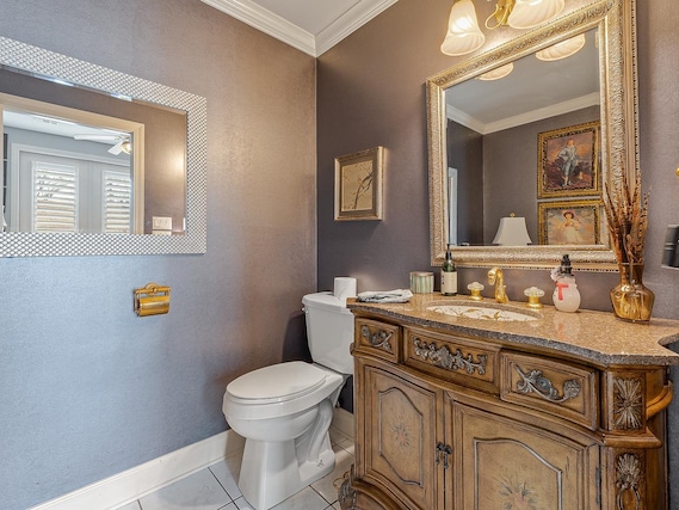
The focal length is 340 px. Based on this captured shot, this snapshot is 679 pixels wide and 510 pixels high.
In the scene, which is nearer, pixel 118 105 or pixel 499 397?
pixel 499 397

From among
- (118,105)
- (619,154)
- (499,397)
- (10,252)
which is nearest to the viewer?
(499,397)

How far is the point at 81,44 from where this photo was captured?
144 cm

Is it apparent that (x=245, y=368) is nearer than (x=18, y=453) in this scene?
No

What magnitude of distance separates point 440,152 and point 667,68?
0.75 meters

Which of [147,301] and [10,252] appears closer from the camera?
[10,252]

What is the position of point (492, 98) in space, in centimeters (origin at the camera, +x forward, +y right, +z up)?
(138, 63, 64)

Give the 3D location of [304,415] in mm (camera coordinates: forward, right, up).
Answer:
(1527, -157, -726)

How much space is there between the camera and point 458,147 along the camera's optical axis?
58.5 inches

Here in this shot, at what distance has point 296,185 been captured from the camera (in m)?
2.14

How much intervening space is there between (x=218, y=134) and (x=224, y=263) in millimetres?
695

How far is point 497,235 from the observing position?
53.9 inches

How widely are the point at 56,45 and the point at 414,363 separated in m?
1.89

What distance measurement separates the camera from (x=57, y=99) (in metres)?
1.40

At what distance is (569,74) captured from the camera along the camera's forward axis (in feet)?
3.88

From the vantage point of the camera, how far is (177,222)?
167 centimetres

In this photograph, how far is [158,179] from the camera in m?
1.62

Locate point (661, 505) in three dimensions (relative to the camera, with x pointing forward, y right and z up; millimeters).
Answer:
(914, 878, -683)

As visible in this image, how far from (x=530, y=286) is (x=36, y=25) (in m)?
2.20

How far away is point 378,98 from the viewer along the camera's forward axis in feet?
6.00

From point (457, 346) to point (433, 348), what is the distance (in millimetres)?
91

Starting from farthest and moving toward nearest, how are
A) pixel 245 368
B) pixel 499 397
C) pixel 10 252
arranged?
pixel 245 368
pixel 10 252
pixel 499 397

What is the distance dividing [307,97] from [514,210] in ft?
4.98
